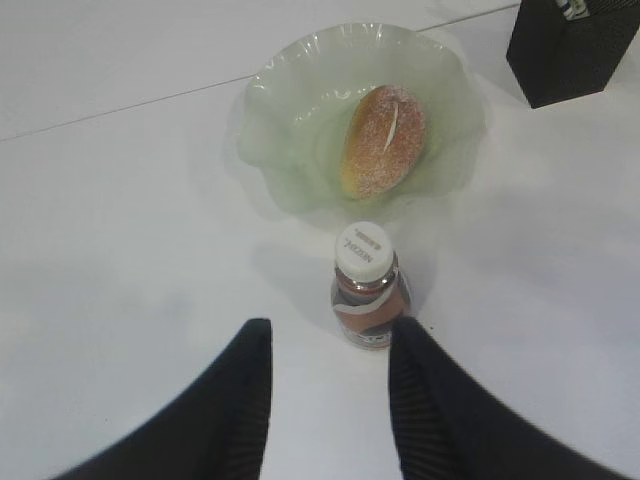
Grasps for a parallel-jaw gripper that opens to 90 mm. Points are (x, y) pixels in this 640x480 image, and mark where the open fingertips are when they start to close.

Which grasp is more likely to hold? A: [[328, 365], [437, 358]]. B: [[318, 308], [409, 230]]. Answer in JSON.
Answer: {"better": "B", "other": "misses"}

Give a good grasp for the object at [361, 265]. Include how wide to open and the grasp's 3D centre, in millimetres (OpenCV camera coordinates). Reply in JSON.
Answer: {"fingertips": [[318, 287], [418, 272]], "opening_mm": 59, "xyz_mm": [28, 33, 287]}

